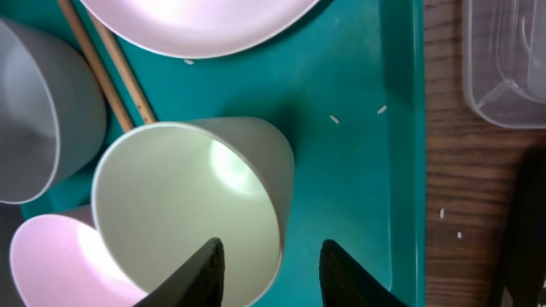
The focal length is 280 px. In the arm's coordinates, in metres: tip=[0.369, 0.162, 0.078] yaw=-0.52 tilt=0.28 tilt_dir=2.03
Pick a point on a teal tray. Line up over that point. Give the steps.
Teal tray: at (338, 68)
Where the gripper would land: (302, 173)
Offset right in the image ~ 0.018 m
Offset up in the image ~ 0.062 m
Image right, in the arm's axes = (cos(yaw), sin(yaw)) = (cos(-0.52), sin(-0.52)) = (0.868, -0.497)
Image up, in the arm's axes = (-sin(yaw), cos(yaw)) = (0.497, 0.868)
Move = offset right * image right + offset up * image up = 0.018 * (0.868, -0.497) + 0.062 * (0.497, 0.868) = (0.046, 0.045) m
Goal = tip + move = (0.369, 0.162) + (0.046, 0.045) = (0.415, 0.207) m
Distance to move = sqrt(0.046**2 + 0.045**2) = 0.064 m
Already lined up (within 0.02 m)? 0.064 >= 0.02, so no
